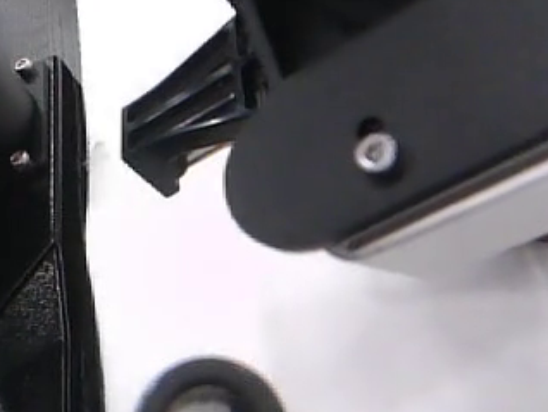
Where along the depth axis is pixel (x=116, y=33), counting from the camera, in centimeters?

42 cm.

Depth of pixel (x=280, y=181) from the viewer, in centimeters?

12 cm.

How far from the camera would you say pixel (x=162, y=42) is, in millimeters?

395 mm.

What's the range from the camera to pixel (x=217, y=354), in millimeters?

265 mm.

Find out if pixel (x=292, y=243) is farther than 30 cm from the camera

No.

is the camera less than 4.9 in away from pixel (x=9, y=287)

No.

